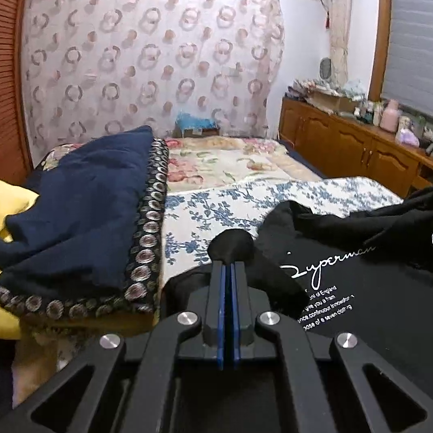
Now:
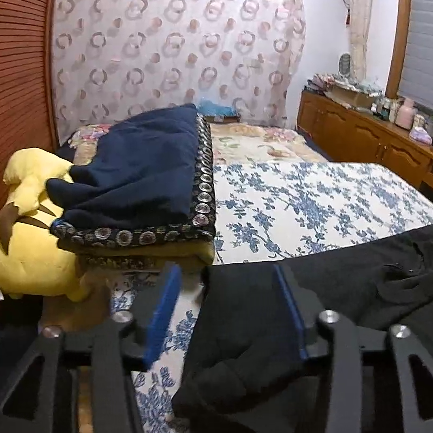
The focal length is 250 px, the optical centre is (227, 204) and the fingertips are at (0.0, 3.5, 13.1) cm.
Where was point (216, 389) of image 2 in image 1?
out of view
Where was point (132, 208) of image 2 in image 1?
[58, 277]
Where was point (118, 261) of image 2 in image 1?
[58, 331]
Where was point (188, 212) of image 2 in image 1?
[122, 281]
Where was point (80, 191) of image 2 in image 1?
[10, 252]
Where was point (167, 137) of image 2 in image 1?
[107, 176]
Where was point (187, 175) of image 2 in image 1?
[119, 233]
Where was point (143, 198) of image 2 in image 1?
[65, 267]
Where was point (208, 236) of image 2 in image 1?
[147, 310]
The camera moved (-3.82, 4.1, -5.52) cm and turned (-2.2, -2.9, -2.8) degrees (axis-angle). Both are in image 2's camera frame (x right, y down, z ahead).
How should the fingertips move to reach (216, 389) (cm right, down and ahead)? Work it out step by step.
In image 1: out of view, so can't triangulate
Estimated depth ≈ 13.7 cm
Right of the camera ≈ -0.7 cm
Down from the camera ≈ 12.8 cm
From the fingertips = (right, down, depth) - fingertips = (-0.7, 12.8, 13.7) - (0.0, 3.5, 13.1) = (-0.7, 9.3, 0.6) cm
Between the fingers? no
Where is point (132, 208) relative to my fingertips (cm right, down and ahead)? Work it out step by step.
In image 1: (58, 277)
Lens distortion: too large to triangulate
Estimated depth ≈ 22.0 cm
Right of the camera ≈ -8.8 cm
Down from the camera ≈ 0.3 cm
From the fingertips = (right, down, depth) - fingertips = (-8.8, 0.3, 22.0) - (0.0, 3.5, 13.1) = (-8.8, -3.2, 8.9) cm
Between the fingers? no
